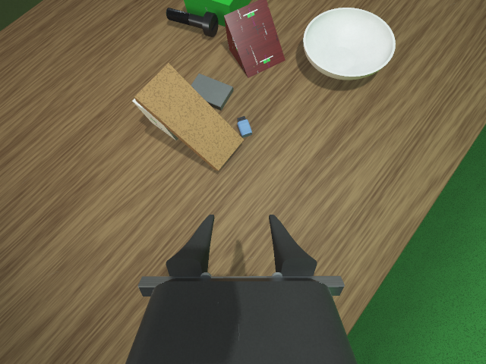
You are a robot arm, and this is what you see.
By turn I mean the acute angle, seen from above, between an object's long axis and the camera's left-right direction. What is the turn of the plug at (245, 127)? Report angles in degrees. 73
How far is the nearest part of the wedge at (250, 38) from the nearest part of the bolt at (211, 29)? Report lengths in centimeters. 4
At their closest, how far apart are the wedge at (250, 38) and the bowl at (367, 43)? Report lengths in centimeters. 4
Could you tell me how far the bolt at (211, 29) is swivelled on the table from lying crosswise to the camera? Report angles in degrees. 23
